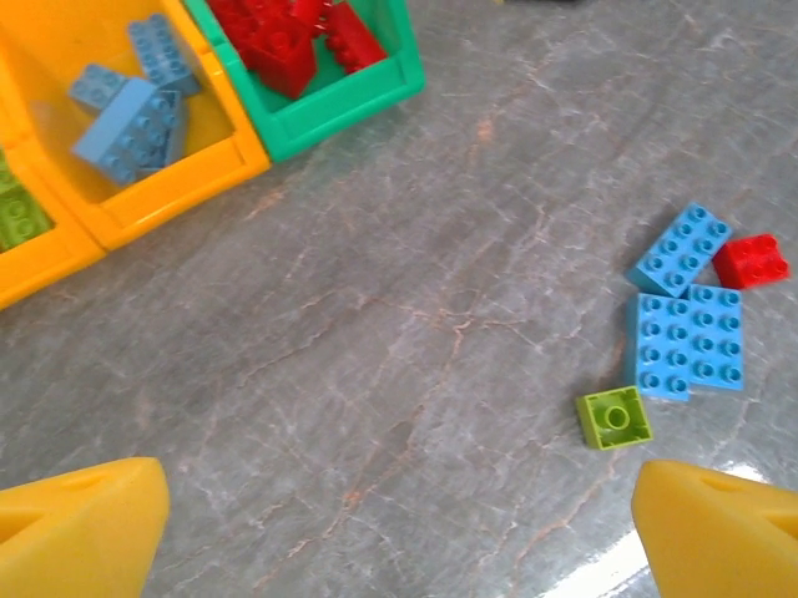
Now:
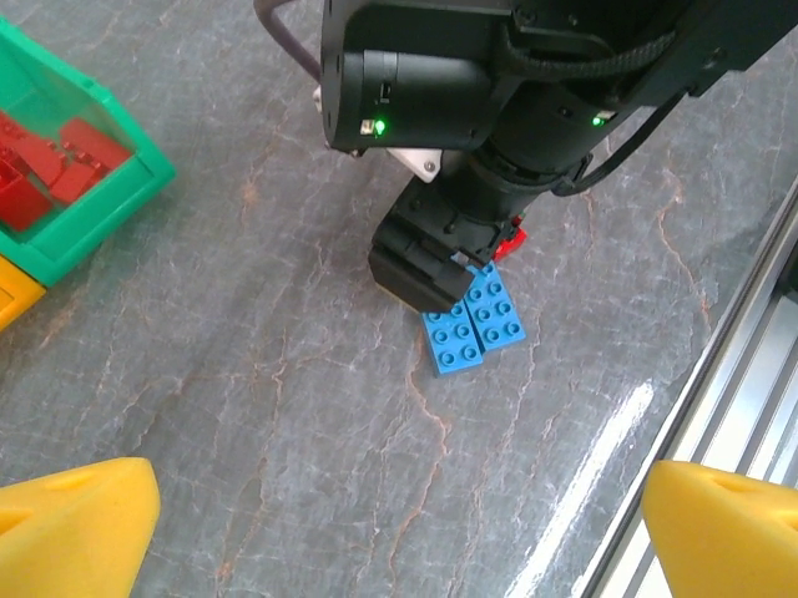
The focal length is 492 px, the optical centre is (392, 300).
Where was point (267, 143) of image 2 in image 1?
[518, 84]
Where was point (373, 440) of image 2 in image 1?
[538, 432]
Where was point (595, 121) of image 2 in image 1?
moved
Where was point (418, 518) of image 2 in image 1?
[560, 531]
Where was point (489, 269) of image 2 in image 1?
[732, 299]
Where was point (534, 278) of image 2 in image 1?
[776, 326]
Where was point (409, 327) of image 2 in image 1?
[613, 328]
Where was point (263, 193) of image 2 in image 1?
[499, 136]
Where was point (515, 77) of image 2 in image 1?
moved
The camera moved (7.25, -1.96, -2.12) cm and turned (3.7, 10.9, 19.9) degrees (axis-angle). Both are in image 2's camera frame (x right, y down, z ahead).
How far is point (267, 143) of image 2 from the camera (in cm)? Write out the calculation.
Match in image 1: (518, 84)
Lens distortion: small
Without the rotation = (518, 84) rotated by (-3.7, -10.9, -19.9) degrees = (350, 111)
Shift in x = 350 - 267 = 83 px
Pixels from centre = 350 - 392 = -42 px
Depth = (focal length * move right - pixels from centre * move ahead) / shift = (492 * 7.25 - (-42) * (-2.12)) / 83 = (3567 - 89.04) / 83 = 3477.96 / 83 = 41.9 cm
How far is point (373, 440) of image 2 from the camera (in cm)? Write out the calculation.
Match in image 1: (538, 432)
Lens distortion: small
Without the rotation = (538, 432) rotated by (-3.7, -10.9, -19.9) degrees = (484, 419)
Shift in x = 484 - 373 = 111 px
Pixels from centre = 484 - 392 = 92 px
Depth = (focal length * move right - pixels from centre * move ahead) / shift = (492 * 7.25 - 92 * (-2.12)) / 111 = (3567 - (-195.04)) / 111 = 3762.04 / 111 = 33.9 cm
